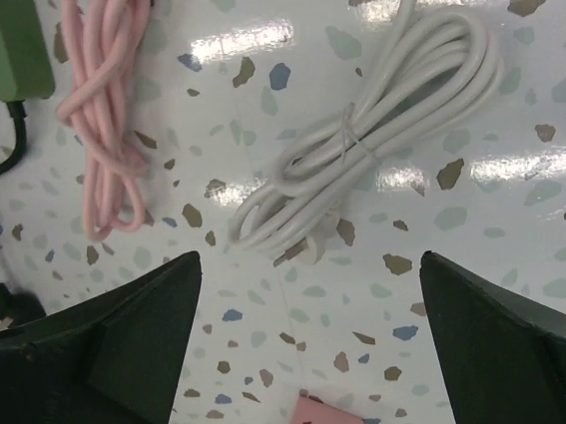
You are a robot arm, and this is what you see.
is the green adapter at (18, 65) on the left of the claw?
a) No
b) Yes
Answer:
b) Yes
If the camera-carrying gripper advances 20 centimetres, do the fingertips stop short of the point even with the green adapter at (18, 65)?
a) Yes
b) No
Answer:
b) No
